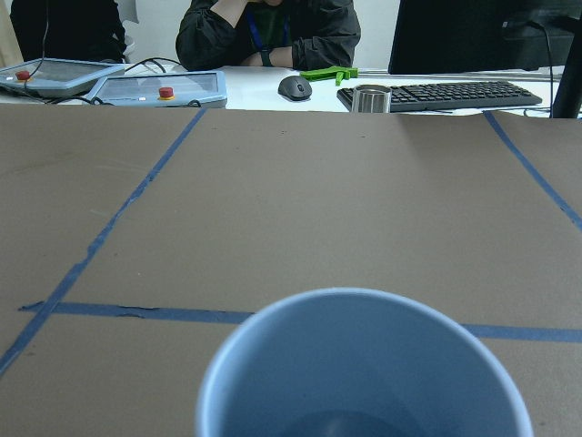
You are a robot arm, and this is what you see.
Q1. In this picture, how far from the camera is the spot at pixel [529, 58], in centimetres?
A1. Roughly 68.0cm

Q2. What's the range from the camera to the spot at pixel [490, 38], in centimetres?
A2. Roughly 64.3cm

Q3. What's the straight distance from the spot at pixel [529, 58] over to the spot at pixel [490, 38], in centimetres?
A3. Roughly 9.1cm

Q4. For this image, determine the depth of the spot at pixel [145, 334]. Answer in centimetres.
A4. Roughly 25.8cm

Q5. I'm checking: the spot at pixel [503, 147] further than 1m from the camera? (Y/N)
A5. N

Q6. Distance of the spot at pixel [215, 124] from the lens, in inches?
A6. Roughly 22.1in

